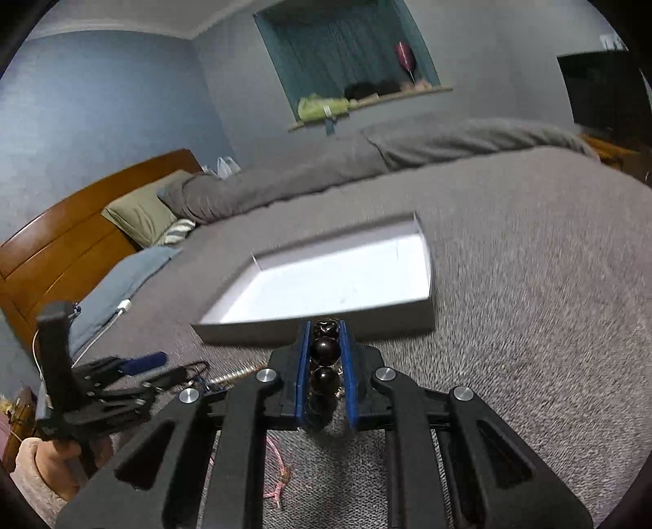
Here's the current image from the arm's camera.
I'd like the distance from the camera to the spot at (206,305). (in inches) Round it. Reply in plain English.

The range from the camera to the spot at (206,305) is 13 in.

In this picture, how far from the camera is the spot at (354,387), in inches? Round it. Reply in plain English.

The depth of the spot at (354,387) is 3 in.

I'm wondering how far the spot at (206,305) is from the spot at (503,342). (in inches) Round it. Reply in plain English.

The spot at (503,342) and the spot at (206,305) sit about 14 in from each other.

